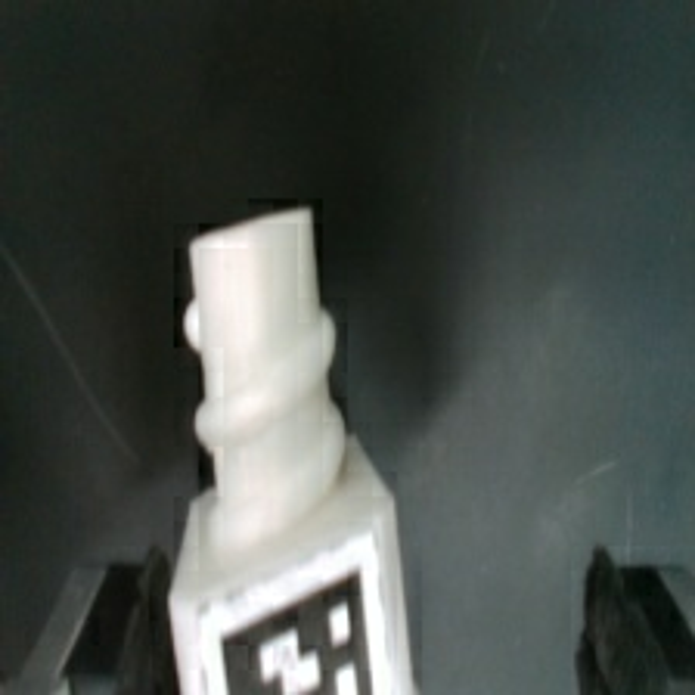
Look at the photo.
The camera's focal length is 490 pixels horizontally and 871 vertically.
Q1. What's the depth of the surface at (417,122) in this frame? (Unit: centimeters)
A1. 9.7 centimeters

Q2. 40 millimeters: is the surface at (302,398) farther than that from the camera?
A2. yes

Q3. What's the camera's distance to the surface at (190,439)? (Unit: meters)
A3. 0.095 meters

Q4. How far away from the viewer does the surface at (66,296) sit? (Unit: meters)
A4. 0.087 meters

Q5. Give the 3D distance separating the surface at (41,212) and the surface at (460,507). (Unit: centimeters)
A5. 9.0 centimeters

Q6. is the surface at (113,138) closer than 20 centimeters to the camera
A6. yes

